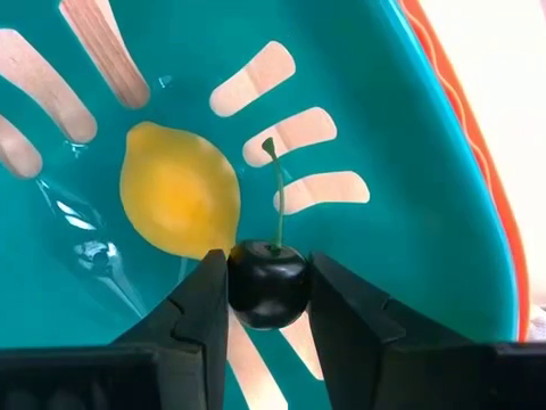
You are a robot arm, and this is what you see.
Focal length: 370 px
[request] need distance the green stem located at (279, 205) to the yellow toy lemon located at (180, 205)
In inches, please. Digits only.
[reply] 1.8
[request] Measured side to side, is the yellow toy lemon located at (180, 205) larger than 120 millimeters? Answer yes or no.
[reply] No.
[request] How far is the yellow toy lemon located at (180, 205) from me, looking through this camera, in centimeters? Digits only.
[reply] 16.0
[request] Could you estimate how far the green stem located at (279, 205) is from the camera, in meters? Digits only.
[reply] 0.170
